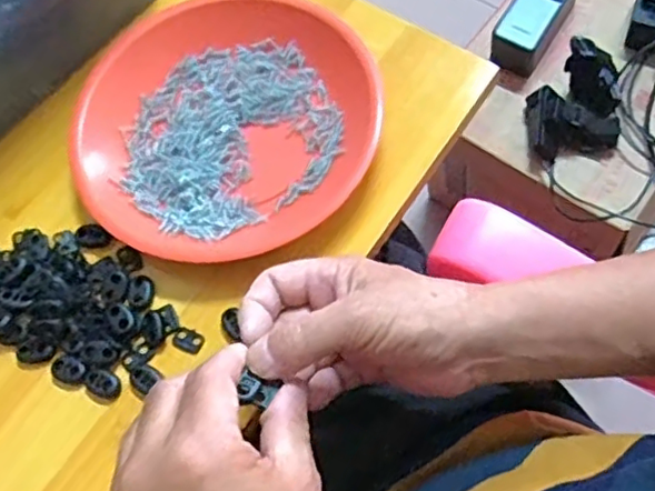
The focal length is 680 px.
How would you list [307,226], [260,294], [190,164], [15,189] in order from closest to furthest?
[260,294]
[307,226]
[190,164]
[15,189]

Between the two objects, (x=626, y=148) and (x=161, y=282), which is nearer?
(x=161, y=282)

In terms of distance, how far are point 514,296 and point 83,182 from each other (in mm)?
277

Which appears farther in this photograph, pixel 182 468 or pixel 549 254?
pixel 549 254

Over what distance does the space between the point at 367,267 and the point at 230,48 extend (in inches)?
8.50

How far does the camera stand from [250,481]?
0.281 meters

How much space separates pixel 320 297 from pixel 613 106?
1.569 feet

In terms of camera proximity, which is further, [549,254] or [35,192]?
[35,192]

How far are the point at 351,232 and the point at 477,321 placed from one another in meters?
0.153

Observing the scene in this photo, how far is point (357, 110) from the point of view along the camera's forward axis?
44.4 centimetres

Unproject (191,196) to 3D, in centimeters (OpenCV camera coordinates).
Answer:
(-8.1, -3.1, 44.8)

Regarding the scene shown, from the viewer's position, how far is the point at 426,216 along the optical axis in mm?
967

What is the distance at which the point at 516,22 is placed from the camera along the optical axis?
2.381 ft

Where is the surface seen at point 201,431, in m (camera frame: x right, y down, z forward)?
(-0.048, 0.075, 0.282)

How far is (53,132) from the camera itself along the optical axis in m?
0.519

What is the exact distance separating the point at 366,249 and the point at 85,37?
0.246 metres

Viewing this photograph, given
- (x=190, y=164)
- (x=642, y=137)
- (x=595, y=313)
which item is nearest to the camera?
(x=595, y=313)

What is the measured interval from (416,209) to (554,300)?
2.103 feet

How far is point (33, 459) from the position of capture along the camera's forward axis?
0.435m

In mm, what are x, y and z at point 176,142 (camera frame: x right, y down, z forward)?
(-94, -67, 467)

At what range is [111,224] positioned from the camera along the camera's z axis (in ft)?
1.423

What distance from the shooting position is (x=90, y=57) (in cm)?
52.6

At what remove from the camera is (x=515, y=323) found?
1.081ft
